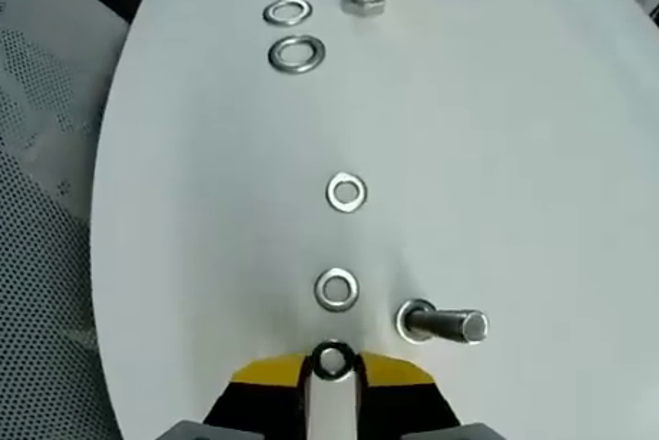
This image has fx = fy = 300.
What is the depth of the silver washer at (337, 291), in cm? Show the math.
Real size ≈ 1.9 cm
Edge pixels: (321, 274), (351, 305)
Size in pixels = sqrt((351 - 321)^2 + (305 - 274)^2) = 43 px
Distance = focal length * real size / size in pixels = 300 * 1.9 / 43 = 13.3 cm
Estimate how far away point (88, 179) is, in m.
0.170
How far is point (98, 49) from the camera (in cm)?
17.2
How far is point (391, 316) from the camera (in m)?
0.127
